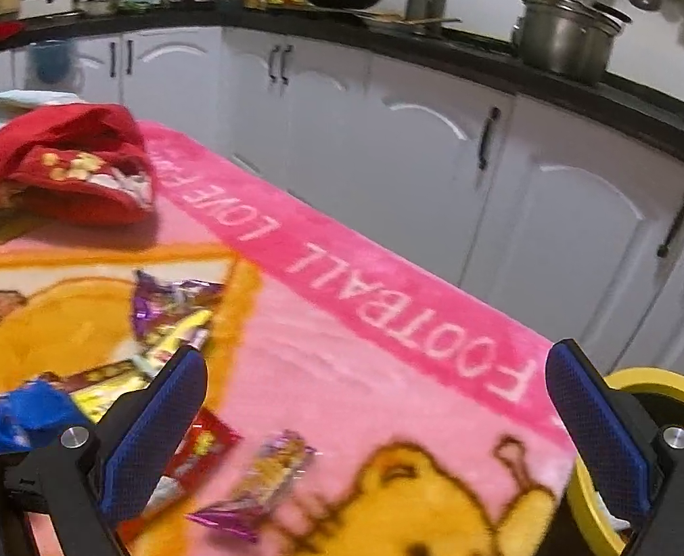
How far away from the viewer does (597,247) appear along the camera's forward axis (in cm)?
63.9

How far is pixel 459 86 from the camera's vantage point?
29.44 inches

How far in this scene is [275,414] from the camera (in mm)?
247

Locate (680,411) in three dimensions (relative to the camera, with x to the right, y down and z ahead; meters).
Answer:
(0.382, 0.167, 0.343)

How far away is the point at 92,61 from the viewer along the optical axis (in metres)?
1.105

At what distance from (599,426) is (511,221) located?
0.754m

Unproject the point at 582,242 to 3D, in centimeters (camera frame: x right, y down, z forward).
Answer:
(43.1, -5.7, 66.0)

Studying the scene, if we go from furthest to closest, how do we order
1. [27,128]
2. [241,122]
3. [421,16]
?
[241,122] > [421,16] > [27,128]

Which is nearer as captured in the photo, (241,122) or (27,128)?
(27,128)

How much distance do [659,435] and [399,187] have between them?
0.942 meters

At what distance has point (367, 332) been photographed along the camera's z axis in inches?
12.54

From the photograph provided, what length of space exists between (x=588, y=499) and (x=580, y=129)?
1.933 ft

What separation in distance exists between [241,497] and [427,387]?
151 millimetres

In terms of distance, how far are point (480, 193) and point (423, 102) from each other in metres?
0.233

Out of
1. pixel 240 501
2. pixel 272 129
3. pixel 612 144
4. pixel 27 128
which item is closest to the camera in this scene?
pixel 240 501

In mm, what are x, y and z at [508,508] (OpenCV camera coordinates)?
(94, 138, 204)

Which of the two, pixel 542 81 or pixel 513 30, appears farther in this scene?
pixel 513 30

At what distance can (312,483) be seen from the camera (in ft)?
0.696

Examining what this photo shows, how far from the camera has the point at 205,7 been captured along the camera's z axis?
149.0 cm

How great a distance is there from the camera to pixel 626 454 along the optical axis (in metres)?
0.064

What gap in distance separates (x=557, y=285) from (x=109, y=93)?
4.895 feet

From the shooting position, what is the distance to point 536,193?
0.700 m

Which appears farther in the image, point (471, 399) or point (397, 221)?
point (397, 221)
